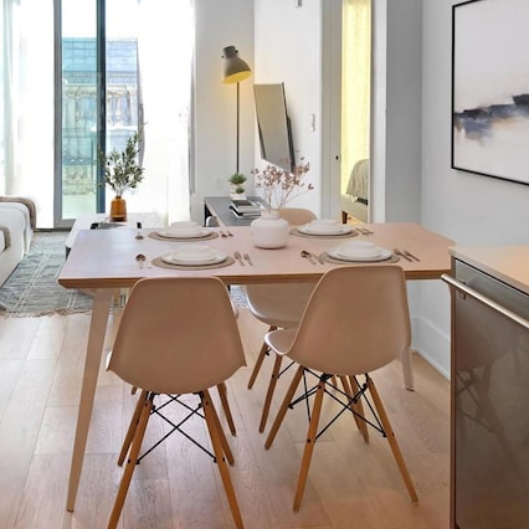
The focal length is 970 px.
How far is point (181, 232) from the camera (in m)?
3.768
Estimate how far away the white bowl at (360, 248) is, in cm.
335.4
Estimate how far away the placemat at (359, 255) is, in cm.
328.7
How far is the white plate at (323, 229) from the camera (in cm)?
382.0
